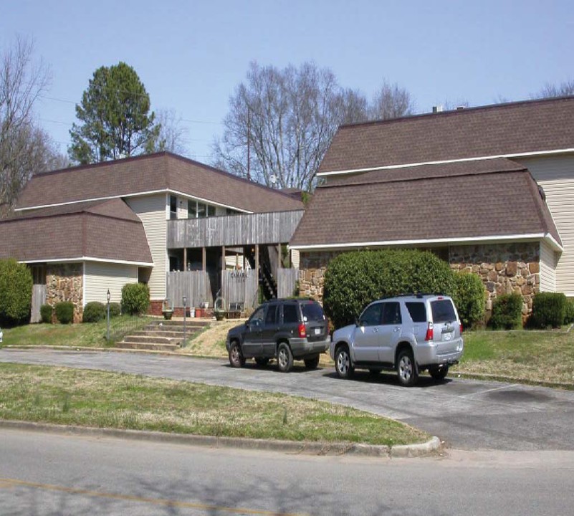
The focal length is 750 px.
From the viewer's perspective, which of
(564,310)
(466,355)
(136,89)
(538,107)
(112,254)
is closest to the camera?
(466,355)

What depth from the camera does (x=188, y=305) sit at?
3703 centimetres

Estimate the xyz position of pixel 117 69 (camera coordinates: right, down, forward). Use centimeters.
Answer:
(-1407, -1571, 6238)

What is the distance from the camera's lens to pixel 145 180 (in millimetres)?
38688

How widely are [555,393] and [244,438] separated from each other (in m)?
7.97

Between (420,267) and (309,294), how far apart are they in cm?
595

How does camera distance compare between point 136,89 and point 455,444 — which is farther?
point 136,89

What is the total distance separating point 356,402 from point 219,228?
2327 centimetres

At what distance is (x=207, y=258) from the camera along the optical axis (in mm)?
40688

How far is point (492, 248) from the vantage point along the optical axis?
993 inches

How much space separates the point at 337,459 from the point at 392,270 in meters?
14.0

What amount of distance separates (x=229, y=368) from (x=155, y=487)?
43.3 ft

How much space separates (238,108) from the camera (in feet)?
210

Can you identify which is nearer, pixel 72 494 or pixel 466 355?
pixel 72 494

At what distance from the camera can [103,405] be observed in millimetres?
14430

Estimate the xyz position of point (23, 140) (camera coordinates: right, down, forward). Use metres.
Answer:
(-19.74, -8.82, 56.12)

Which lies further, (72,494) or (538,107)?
(538,107)

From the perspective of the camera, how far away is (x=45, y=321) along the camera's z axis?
118 ft

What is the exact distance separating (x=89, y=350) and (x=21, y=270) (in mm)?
8801

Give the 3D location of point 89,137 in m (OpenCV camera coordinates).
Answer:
(-16.56, -10.05, 62.78)

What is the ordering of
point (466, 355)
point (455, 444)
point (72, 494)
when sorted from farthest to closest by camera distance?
point (466, 355) → point (455, 444) → point (72, 494)

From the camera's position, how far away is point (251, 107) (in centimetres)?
6288

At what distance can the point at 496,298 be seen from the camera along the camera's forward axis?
24797 mm
